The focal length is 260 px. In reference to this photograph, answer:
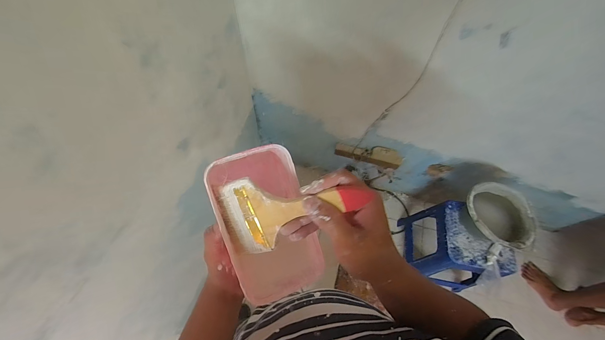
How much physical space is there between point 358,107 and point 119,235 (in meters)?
0.949

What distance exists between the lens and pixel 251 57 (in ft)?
3.438

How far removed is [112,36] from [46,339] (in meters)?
0.592

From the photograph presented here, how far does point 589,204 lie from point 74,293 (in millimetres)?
2077

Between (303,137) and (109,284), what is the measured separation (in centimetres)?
99.0

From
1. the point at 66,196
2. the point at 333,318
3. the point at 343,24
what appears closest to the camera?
the point at 333,318

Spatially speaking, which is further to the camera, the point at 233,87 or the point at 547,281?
the point at 547,281

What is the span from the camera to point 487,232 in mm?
939

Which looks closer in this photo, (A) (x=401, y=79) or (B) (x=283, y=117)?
(A) (x=401, y=79)

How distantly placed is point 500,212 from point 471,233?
0.138m

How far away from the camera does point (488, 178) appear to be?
46.00 inches

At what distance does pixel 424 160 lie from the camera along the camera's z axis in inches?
52.19

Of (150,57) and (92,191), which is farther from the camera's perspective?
(150,57)

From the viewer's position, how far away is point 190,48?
2.285 ft

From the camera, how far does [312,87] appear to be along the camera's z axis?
113.3 cm

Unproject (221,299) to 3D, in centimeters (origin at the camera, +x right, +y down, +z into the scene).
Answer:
(-10.9, 17.5, 35.0)

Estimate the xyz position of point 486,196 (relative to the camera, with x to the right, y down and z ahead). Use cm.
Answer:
(77.0, 11.2, 108.5)

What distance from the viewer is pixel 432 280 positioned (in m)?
1.254

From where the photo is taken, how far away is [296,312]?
360mm

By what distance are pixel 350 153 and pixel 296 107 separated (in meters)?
0.375

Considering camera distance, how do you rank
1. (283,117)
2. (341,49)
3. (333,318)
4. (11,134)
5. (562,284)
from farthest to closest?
1. (562,284)
2. (283,117)
3. (341,49)
4. (11,134)
5. (333,318)

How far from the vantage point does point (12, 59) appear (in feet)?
1.181

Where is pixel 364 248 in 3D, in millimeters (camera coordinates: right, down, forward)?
(59, 75, 247)
